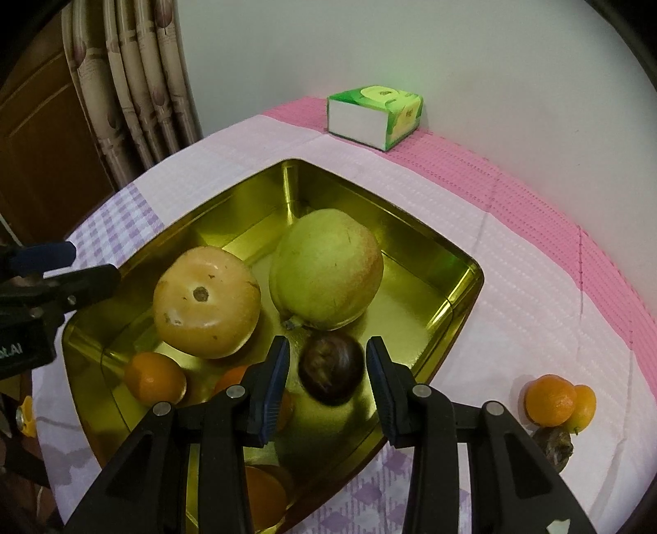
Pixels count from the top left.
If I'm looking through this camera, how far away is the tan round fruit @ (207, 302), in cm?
12.5 cm.

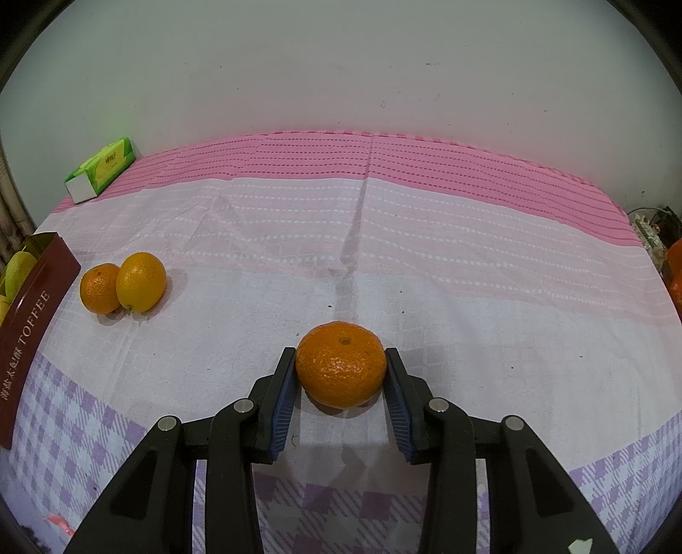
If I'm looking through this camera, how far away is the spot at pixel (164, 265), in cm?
17.1 cm.

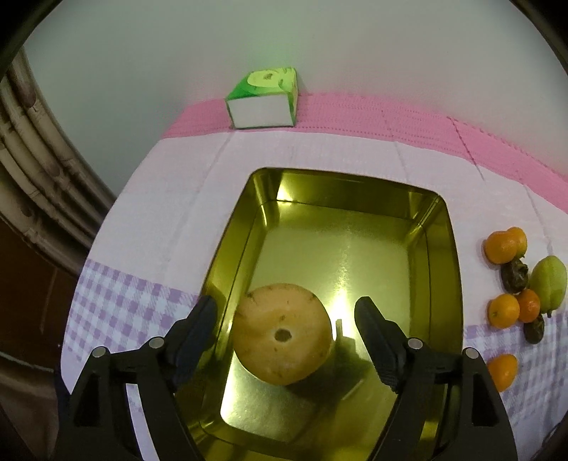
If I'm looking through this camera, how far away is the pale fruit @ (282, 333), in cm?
11.3 cm.

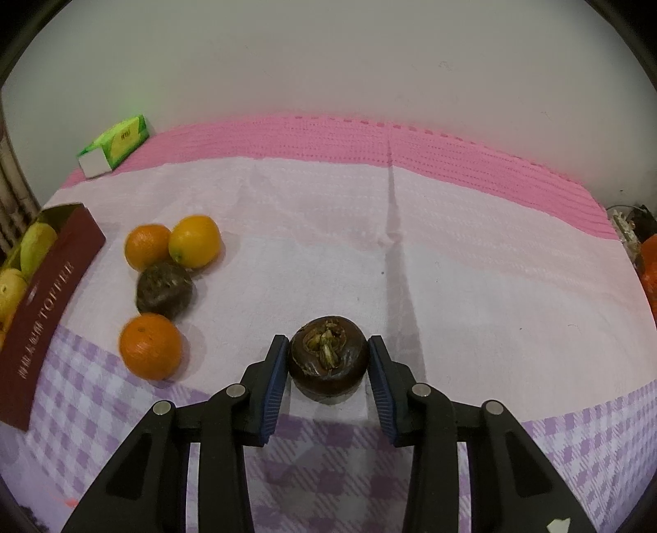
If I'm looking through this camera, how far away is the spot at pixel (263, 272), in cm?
16.5 cm.

